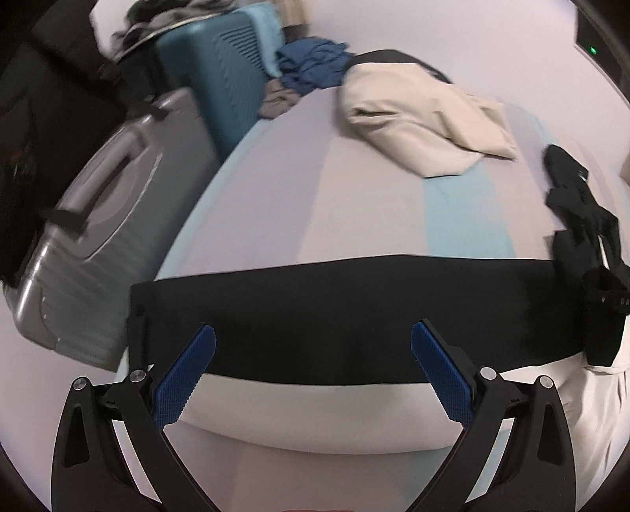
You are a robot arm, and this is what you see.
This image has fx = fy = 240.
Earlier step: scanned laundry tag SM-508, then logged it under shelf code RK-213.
[request] i need the depth for the surface at (139, 127)
A rough figure will do. Write numbers in words.
[reply] nine inches
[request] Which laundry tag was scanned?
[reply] The scanned laundry tag was SM-508.
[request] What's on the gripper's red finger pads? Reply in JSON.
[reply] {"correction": "The finger pads are blue, not red.", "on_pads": "a fine textured pattern"}
[request] Does the camera see the surface at (378, 392) from a shorter distance than the bed at (276, 197)?
[reply] yes
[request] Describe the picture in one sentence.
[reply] A gripper with two black fingers is held over a bed with pale stripes, where black and cream cloth is laid out near other clothes, with suitcases standing to the left.
[request] What is the distance between the camera and the beige garment at (425, 118)? A rough figure will do. Write numbers in words.
[reply] twelve inches
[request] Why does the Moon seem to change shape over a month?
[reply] As the Moon orbits Earth, we see different amounts of its sunlit half.
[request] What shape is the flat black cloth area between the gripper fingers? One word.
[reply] Rectangular
[request] i need the depth for the teal suitcase at (224, 90)
A rough figure will do. Write numbers in words.
[reply] fourteen inches
